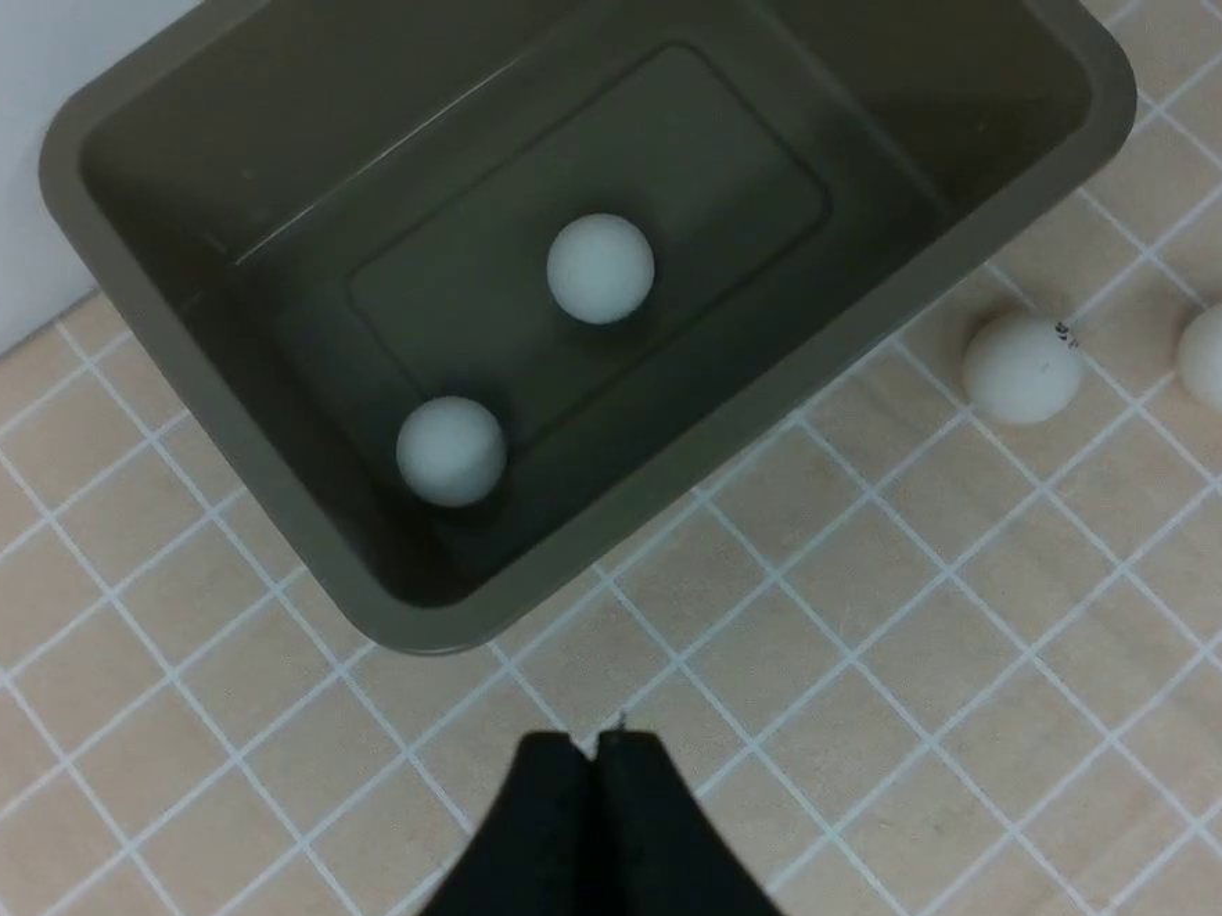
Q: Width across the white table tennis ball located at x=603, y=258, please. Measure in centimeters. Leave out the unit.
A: 3.8
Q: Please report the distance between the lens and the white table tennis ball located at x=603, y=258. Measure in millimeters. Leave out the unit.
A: 440
